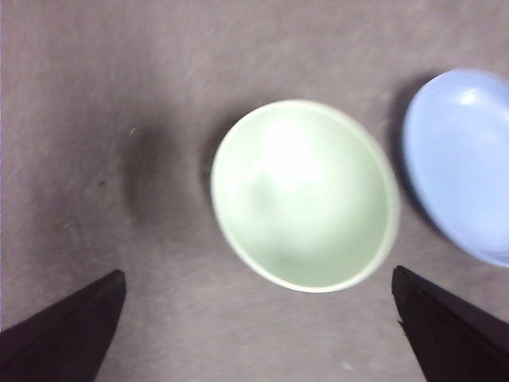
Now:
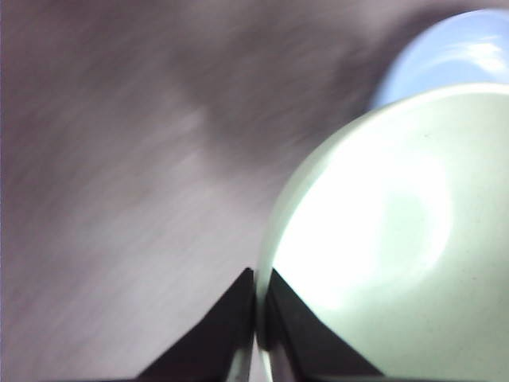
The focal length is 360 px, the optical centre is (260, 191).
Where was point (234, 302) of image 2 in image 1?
on the gripper
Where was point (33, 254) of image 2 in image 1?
[157, 193]
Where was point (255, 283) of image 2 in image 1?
on the gripper
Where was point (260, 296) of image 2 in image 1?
moved
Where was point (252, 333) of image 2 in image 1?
on the gripper
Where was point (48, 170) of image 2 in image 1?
[180, 135]
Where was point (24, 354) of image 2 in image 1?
[131, 279]
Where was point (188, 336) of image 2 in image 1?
on the gripper
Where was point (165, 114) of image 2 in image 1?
hidden
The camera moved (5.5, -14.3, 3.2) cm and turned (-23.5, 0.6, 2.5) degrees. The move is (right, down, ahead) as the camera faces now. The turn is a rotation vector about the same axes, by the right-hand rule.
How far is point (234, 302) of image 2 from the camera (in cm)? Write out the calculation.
Same point in image 1: it moves with the camera, so can't triangulate
Depth ≈ 9.6 cm
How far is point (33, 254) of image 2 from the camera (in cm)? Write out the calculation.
Same point in image 1: (157, 193)
Lens distortion: small
With the camera's turn undone = (157, 193) rotated by (23.5, -0.6, -2.5) degrees = (141, 42)
Parallax in y = 42 - 254 = -212 px
Pixels from centre = 42 - 191 = -149 px
Depth = (focal length * move down - pixels from centre * move ahead) / parallax = (360 * (-14.3) - (-149) * 3.2) / (-212) = (-5148 - (-476.8)) / (-212) = -4671.2 / (-212) = 22.0 cm
